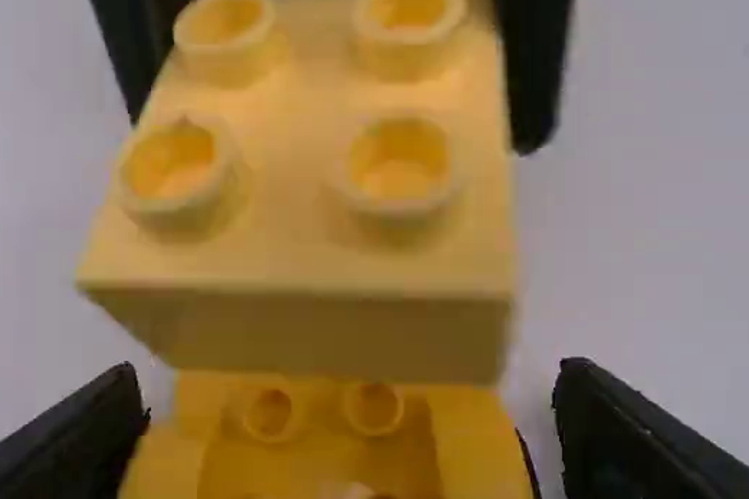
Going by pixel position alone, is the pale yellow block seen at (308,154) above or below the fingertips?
above
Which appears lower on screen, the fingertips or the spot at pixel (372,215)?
the fingertips
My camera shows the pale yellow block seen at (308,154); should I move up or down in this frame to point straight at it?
up
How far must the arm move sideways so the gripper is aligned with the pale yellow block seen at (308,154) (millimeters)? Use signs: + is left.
4
